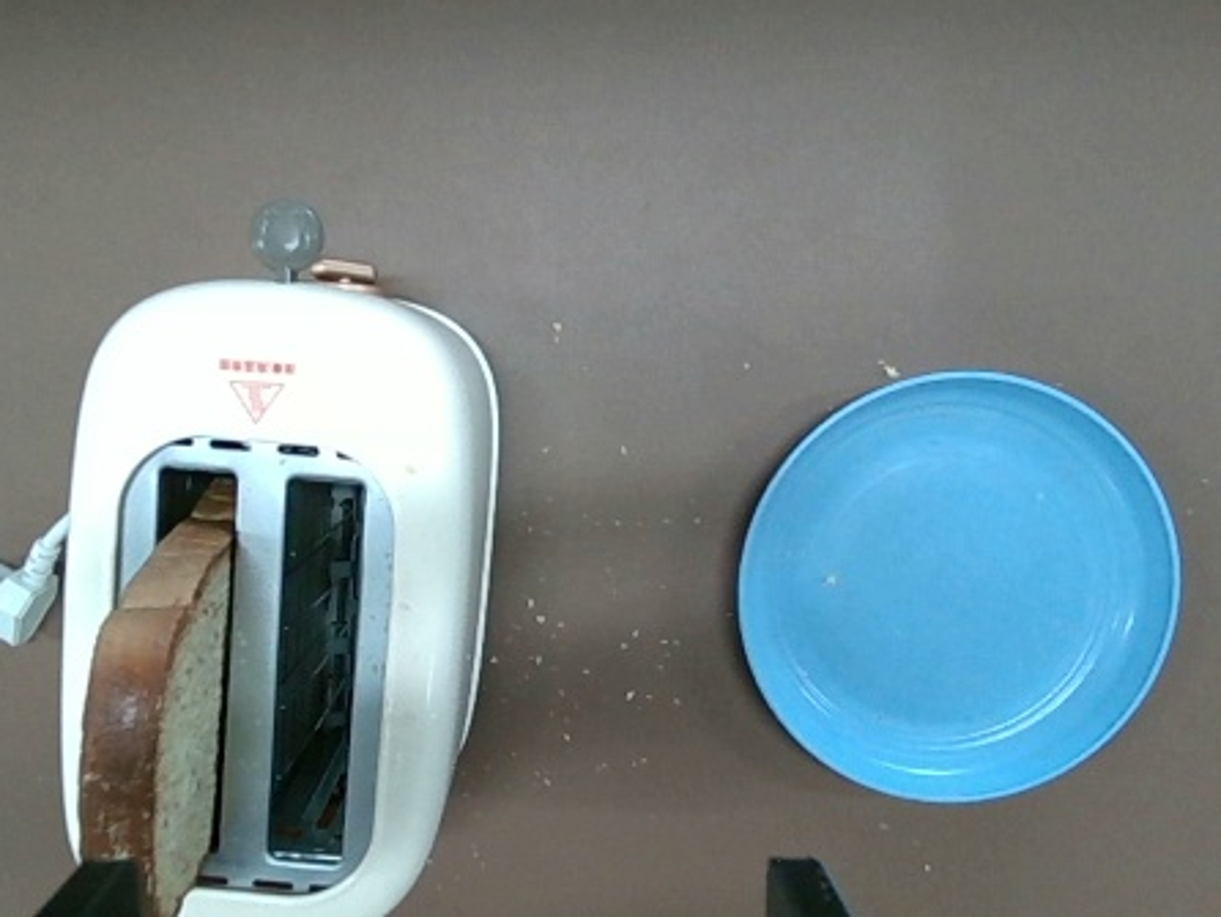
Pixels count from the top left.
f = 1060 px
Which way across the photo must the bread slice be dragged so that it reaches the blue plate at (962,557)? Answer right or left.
right
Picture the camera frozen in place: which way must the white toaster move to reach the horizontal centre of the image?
right
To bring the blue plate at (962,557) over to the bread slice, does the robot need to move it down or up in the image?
down
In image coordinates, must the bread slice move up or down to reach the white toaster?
up
